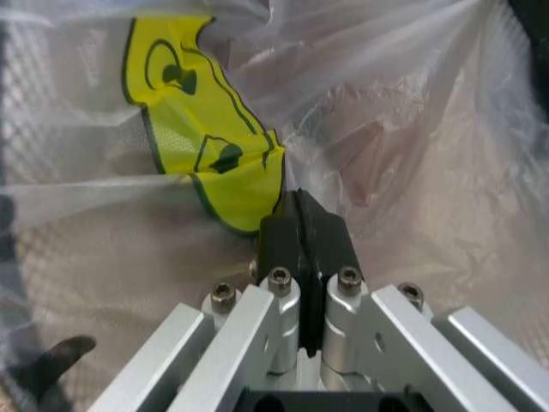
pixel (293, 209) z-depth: 5.0 inches.
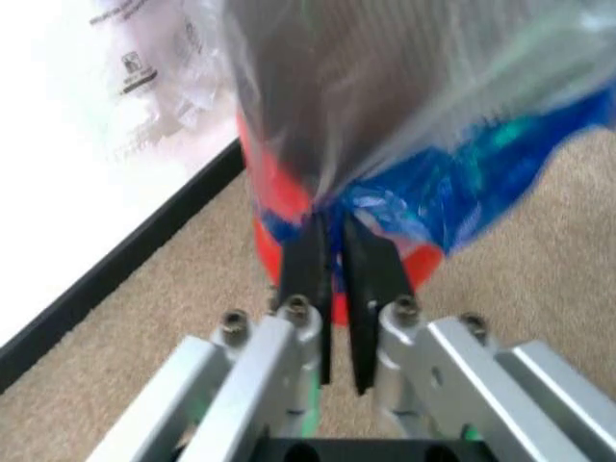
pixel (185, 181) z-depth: 20.6 inches.
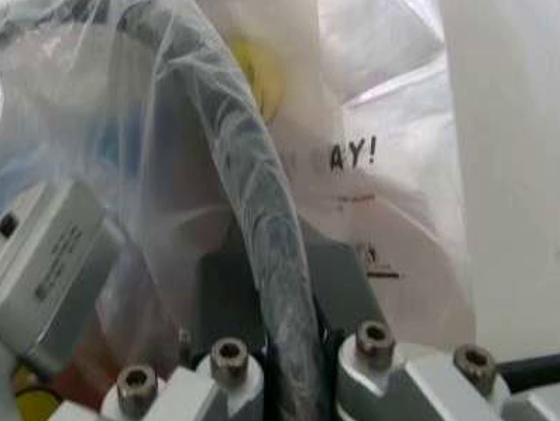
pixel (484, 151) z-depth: 18.1 inches.
